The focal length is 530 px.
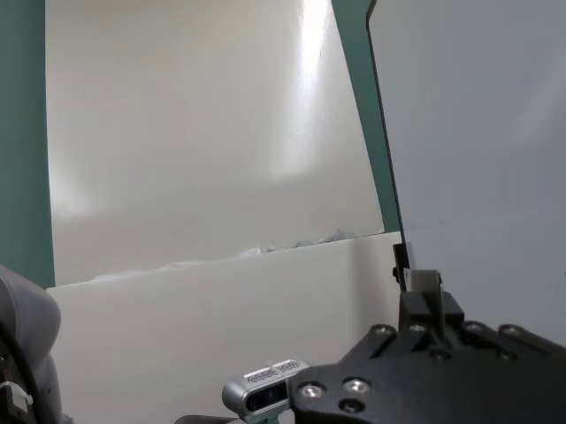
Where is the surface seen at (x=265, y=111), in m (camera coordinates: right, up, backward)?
(-0.067, 0.289, -1.437)

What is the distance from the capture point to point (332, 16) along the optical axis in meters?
1.50

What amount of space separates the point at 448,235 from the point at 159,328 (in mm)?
698

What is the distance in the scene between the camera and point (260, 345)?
1.12 metres

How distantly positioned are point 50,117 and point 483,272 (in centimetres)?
126.9

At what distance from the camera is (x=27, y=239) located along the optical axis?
4.540ft

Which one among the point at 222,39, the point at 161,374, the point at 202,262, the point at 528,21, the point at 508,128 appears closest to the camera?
the point at 528,21

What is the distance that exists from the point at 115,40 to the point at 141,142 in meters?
0.33

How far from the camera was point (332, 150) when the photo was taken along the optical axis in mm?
1392

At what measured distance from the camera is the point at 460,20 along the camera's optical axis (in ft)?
1.90

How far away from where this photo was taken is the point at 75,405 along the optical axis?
1.12m

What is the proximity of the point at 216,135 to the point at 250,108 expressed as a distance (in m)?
0.12

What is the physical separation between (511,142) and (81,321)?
98.4cm

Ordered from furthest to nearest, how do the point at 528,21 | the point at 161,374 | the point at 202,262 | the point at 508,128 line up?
the point at 202,262
the point at 161,374
the point at 508,128
the point at 528,21

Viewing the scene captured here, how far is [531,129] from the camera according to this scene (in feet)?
1.54

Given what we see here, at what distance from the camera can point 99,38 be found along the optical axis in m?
1.53

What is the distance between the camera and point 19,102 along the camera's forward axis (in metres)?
1.49

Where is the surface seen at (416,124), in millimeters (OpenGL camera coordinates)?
(181, 135, -769)

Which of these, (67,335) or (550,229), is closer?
(550,229)

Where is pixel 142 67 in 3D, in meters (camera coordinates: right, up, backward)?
(-0.410, 0.422, -1.498)

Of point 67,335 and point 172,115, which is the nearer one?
point 67,335

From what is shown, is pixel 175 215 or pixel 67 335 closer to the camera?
pixel 67 335

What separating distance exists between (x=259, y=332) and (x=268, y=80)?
0.70 metres
